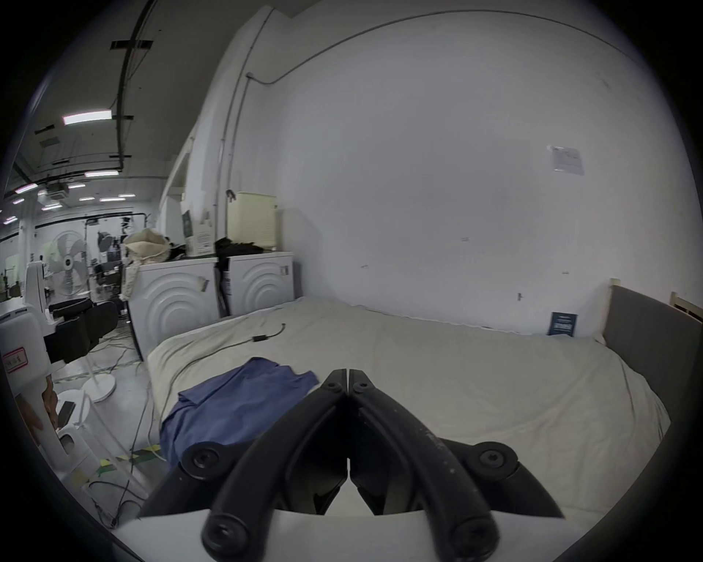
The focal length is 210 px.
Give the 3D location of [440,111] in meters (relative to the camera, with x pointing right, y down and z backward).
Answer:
(0.552, -1.057, -0.929)

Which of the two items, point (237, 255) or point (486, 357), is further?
point (237, 255)

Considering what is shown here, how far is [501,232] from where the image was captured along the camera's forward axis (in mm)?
896

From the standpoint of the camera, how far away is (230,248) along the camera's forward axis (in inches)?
48.89

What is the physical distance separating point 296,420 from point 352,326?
93.0 centimetres

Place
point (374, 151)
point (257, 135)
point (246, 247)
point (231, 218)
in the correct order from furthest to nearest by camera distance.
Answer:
point (257, 135) > point (231, 218) > point (246, 247) > point (374, 151)

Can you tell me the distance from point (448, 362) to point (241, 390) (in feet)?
2.143

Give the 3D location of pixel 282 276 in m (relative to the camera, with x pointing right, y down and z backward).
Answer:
(-0.535, -0.038, -1.537)

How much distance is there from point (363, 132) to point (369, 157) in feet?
0.731

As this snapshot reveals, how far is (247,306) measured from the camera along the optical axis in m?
1.288

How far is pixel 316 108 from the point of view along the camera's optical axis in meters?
1.440

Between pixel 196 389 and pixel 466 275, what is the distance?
1277 millimetres

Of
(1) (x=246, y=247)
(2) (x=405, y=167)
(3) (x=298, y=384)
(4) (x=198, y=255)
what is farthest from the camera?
(1) (x=246, y=247)

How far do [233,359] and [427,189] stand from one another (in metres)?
1.271

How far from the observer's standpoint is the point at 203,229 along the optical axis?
1010 millimetres

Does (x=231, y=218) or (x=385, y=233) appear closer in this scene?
(x=385, y=233)

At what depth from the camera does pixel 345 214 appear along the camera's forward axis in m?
1.434

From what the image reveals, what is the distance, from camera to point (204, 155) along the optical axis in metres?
1.524

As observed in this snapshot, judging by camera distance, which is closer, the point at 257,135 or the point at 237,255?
the point at 237,255

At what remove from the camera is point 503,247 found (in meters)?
0.902

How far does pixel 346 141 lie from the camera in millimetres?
1336

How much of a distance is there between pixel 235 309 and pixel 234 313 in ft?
0.083

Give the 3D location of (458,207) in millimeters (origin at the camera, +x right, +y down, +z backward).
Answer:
(589, -413, -1009)
